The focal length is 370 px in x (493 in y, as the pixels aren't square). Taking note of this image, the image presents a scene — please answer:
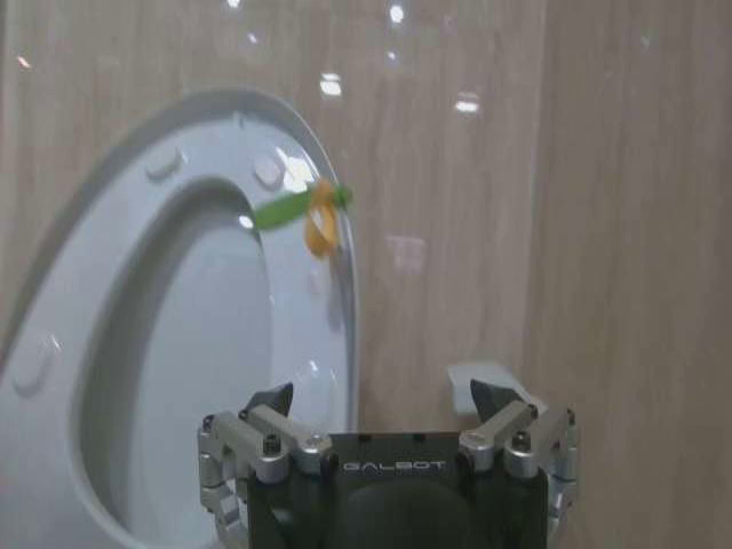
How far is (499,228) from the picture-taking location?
0.672 metres

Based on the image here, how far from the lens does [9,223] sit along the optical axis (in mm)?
728

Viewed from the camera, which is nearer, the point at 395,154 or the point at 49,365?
the point at 49,365

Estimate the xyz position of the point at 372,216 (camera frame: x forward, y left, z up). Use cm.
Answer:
(69.6, -0.4, 9.7)

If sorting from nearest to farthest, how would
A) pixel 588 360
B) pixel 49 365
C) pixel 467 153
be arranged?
pixel 49 365, pixel 588 360, pixel 467 153

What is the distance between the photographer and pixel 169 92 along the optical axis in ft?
2.420

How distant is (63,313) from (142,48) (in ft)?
1.715

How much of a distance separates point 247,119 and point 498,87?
46.3cm

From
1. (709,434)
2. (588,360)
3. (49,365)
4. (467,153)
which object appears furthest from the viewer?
(467,153)

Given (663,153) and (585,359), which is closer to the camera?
(663,153)

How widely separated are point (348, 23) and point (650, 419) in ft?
2.225

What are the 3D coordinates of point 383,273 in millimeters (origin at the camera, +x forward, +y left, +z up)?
(688, -26, 16)

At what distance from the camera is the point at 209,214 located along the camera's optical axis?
460 millimetres

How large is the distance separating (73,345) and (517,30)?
0.780 meters

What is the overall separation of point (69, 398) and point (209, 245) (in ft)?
0.603

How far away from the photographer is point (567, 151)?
1.934 feet

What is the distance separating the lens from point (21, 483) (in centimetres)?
35.1

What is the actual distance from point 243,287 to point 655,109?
1.600 ft

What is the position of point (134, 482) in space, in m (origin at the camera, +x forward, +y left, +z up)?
(0.418, 0.267, -0.166)

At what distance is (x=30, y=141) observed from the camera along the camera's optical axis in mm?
738

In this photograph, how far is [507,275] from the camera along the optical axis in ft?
2.182

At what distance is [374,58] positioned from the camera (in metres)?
0.711
